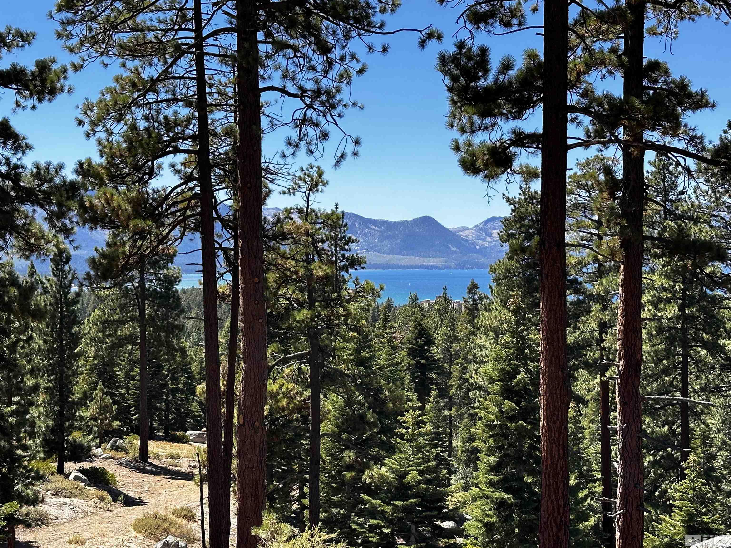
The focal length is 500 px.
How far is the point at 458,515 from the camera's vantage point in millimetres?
21953

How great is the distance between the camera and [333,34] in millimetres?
6770

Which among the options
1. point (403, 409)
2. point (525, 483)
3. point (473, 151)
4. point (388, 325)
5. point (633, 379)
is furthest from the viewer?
point (388, 325)

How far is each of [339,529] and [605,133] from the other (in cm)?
1545

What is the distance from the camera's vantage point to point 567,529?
554cm

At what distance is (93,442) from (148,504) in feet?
19.6

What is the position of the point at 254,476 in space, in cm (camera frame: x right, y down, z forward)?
(-145, 266, 654)

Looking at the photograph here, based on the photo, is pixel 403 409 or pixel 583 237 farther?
pixel 403 409

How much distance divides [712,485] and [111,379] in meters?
36.2

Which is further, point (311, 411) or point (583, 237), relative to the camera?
point (311, 411)

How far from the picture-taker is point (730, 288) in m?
6.78

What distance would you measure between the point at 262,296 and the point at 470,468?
78.1ft

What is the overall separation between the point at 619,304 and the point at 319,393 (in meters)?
8.84

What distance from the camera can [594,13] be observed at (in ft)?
19.4

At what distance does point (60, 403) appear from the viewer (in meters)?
18.9

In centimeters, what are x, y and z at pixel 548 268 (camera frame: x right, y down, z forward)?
(210, -6, 571)

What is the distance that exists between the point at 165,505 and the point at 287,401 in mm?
6905

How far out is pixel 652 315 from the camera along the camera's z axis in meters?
14.3

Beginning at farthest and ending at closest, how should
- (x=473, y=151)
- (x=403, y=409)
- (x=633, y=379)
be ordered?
(x=403, y=409)
(x=633, y=379)
(x=473, y=151)

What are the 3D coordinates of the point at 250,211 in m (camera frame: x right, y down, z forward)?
(-1.54, -0.83, 6.67)

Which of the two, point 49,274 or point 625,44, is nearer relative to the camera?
point 625,44

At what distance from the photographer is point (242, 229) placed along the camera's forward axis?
22.1 ft

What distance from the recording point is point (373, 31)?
658 cm
